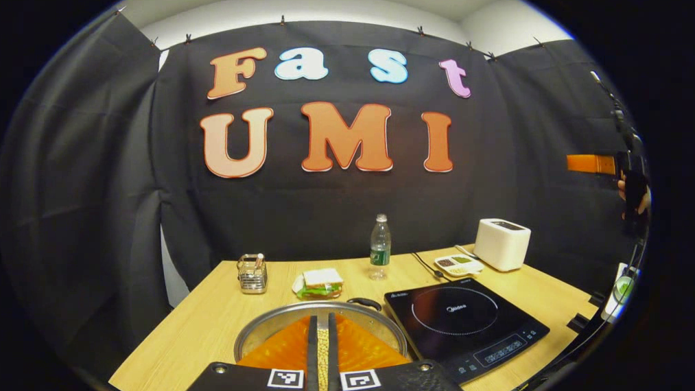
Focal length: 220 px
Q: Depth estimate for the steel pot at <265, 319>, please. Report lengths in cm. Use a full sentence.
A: The steel pot at <265, 319> sits 31.1 centimeters from the camera.
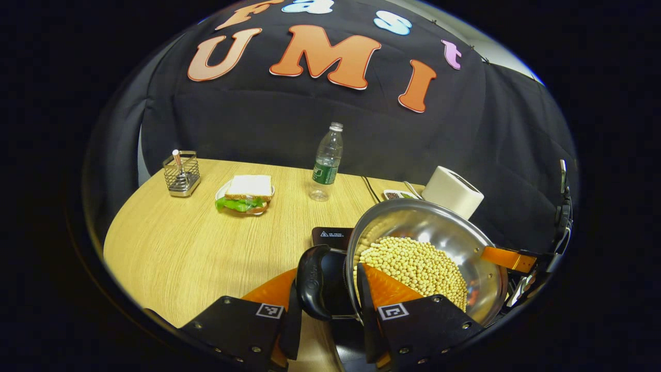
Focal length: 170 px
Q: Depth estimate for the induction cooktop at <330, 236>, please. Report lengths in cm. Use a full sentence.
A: The induction cooktop at <330, 236> sits 26.7 centimeters from the camera.
